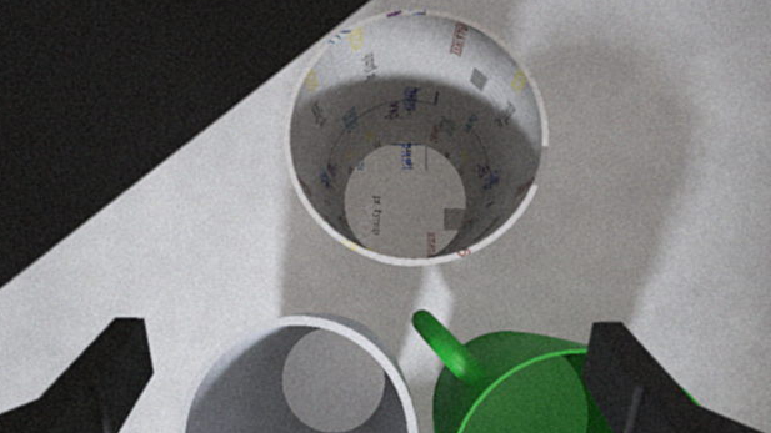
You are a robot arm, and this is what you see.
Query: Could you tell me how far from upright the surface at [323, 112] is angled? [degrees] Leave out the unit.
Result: 2
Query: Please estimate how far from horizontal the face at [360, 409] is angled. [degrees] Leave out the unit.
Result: 0
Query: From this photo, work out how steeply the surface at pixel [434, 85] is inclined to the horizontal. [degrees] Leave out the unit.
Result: 88
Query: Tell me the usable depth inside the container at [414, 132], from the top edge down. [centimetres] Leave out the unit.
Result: 13.6
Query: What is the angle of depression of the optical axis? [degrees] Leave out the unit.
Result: 83
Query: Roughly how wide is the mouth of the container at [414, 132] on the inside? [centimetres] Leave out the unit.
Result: 7.8
